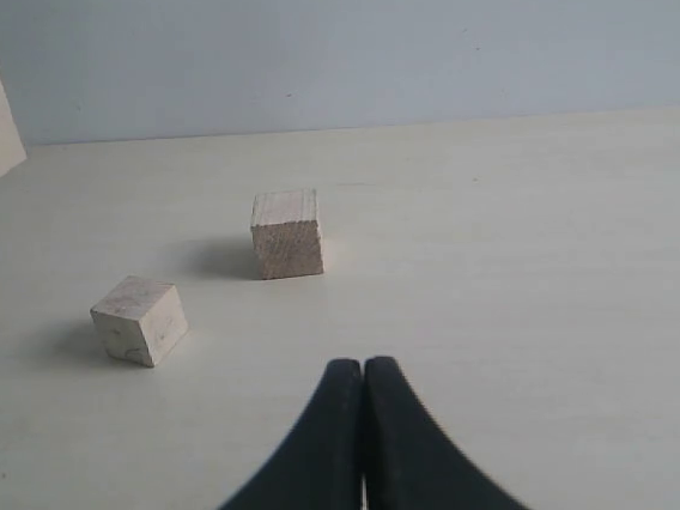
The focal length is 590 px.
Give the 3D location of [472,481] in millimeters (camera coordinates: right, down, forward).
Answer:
(17, 28, 75)

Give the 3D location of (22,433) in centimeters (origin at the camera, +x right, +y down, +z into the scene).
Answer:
(-18.6, 10.5, 35.7)

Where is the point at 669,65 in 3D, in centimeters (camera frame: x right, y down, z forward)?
(35.3, -20.3, 62.4)

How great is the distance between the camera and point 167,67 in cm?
66.9

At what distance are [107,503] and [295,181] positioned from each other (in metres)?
0.351

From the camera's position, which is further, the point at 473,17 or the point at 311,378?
the point at 473,17

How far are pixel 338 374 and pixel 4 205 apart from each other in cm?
60.6

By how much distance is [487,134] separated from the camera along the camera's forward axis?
0.636 metres

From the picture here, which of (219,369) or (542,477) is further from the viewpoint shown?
(219,369)

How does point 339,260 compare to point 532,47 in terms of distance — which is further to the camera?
point 532,47

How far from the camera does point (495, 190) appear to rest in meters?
0.536

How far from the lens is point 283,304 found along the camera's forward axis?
43.1 cm

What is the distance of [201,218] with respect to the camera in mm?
547

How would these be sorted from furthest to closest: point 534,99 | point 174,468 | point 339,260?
1. point 534,99
2. point 339,260
3. point 174,468

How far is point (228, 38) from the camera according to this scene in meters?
0.645

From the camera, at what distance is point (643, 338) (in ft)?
1.215

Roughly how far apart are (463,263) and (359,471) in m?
0.364

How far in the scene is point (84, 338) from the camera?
1.389 ft

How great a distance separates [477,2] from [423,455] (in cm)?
61.0

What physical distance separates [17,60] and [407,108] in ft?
1.464

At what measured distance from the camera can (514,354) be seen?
36.9 centimetres

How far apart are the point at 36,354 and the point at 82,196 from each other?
0.237 metres

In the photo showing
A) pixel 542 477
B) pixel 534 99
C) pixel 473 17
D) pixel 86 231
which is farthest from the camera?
pixel 534 99
